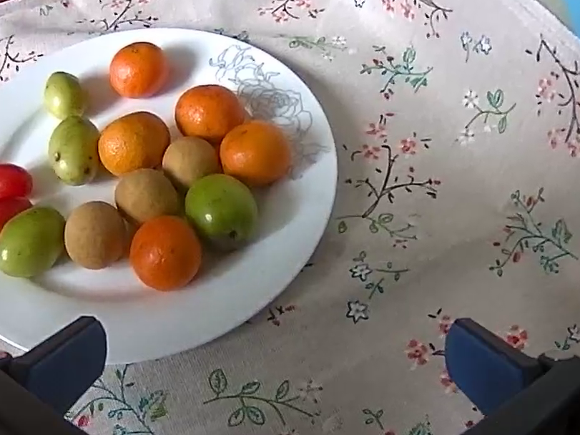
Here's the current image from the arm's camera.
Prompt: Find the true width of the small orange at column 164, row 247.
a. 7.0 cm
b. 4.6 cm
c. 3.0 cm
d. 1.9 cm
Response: c.

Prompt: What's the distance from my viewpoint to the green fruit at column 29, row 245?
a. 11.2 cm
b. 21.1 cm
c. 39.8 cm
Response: b.

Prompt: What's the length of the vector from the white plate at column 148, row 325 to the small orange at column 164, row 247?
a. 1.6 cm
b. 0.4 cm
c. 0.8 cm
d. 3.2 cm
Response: d.

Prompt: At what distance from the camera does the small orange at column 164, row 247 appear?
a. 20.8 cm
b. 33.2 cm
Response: a.

